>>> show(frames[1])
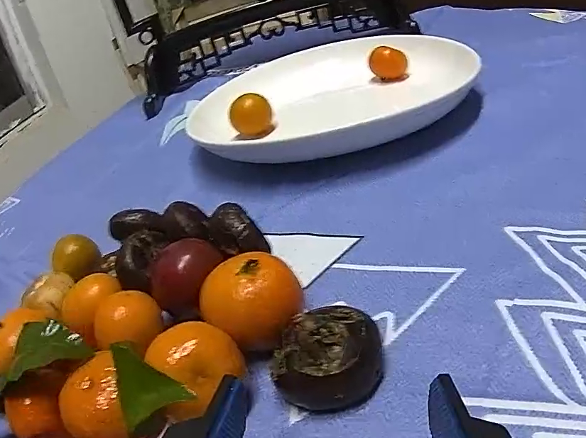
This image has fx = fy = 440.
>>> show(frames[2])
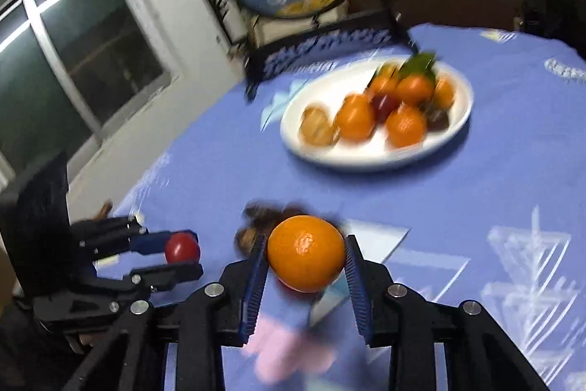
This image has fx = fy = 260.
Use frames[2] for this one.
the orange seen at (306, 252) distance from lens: 106 mm
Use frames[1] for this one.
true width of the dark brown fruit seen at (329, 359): 42 mm
